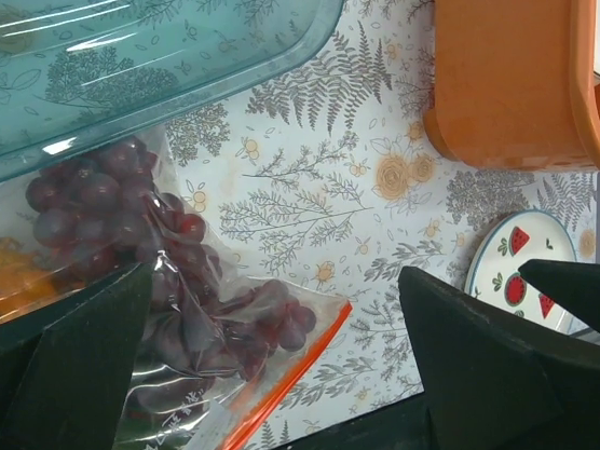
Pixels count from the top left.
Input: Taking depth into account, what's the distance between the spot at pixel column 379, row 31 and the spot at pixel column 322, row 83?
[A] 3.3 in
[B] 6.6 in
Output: A
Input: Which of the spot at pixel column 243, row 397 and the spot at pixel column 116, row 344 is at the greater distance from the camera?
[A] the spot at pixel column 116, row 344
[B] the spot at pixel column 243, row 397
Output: B
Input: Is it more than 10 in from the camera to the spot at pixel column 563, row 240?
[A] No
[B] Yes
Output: B
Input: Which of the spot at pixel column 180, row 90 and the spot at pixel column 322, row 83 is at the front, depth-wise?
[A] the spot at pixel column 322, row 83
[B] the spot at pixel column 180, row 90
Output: B
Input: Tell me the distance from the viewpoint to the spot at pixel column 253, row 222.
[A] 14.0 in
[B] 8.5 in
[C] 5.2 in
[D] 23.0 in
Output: A
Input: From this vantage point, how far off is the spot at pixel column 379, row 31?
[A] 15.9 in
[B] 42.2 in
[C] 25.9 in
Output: A
